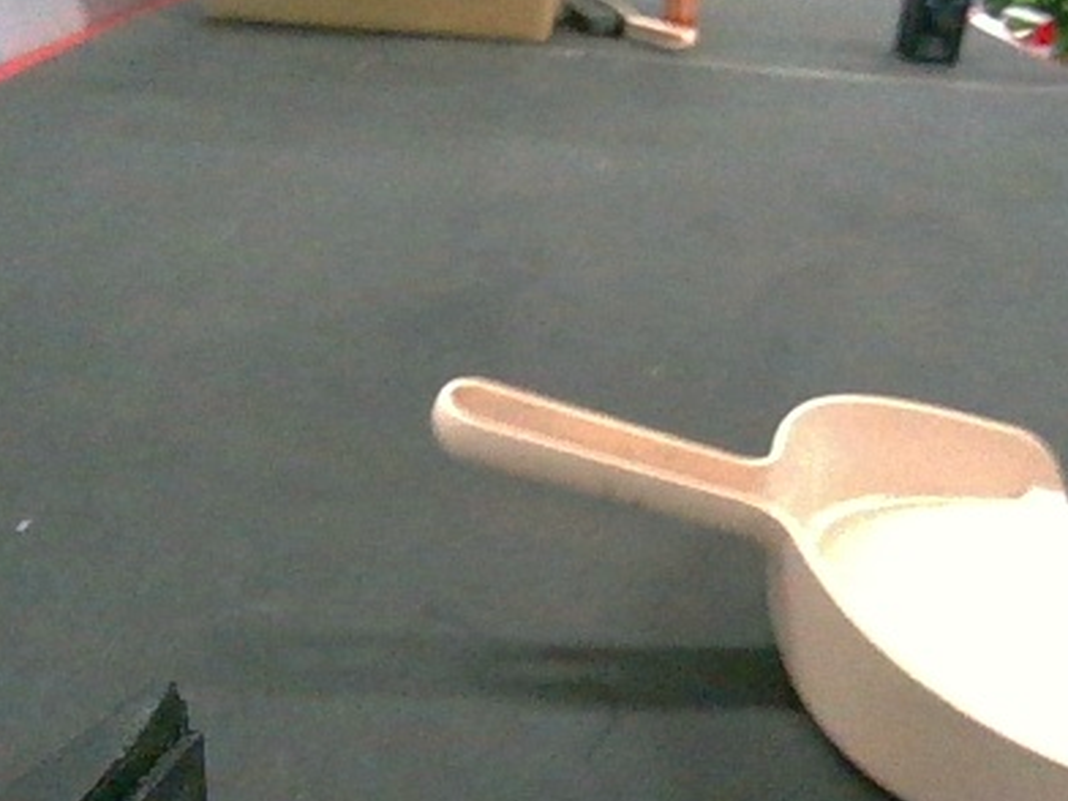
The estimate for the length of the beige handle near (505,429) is 0.121 m.
